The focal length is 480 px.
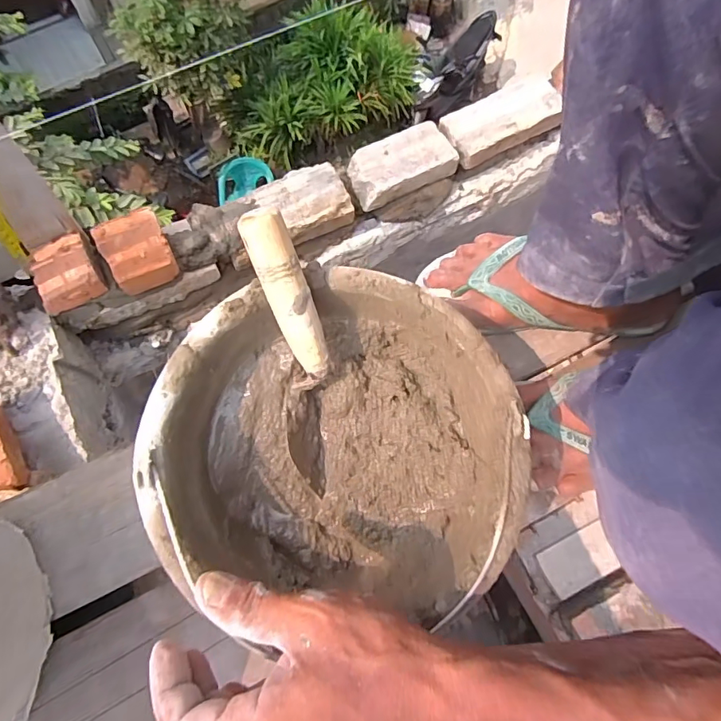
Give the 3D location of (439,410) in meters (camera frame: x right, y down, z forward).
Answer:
(0.061, 0.038, 0.386)

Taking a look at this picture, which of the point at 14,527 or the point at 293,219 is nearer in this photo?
the point at 14,527

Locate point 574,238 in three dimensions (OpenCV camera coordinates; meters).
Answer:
(0.160, -0.093, 0.365)

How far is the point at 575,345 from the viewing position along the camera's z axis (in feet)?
1.708

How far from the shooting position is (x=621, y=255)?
0.363 metres

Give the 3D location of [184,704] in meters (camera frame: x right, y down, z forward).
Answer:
(-0.088, 0.169, 0.242)

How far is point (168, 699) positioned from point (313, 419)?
0.200 meters

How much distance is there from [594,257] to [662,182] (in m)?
0.072

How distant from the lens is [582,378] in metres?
0.431

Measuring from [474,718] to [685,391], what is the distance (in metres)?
0.198

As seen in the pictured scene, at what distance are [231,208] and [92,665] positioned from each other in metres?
0.554

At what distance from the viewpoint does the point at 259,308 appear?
0.349 metres

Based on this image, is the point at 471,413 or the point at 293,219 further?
the point at 293,219

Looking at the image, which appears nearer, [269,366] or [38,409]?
[269,366]

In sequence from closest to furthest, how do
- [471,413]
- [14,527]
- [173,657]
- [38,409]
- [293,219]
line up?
1. [173,657]
2. [471,413]
3. [14,527]
4. [38,409]
5. [293,219]

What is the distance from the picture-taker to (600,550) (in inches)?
71.30

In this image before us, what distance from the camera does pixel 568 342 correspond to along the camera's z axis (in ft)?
1.705

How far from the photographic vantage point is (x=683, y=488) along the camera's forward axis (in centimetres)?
11.1

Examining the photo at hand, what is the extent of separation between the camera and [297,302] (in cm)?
32.2

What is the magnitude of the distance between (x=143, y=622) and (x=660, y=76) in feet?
1.807

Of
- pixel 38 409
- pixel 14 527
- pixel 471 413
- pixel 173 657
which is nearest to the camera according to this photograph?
pixel 173 657

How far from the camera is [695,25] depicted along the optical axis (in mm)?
212

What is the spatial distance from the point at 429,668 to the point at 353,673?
0.124 ft
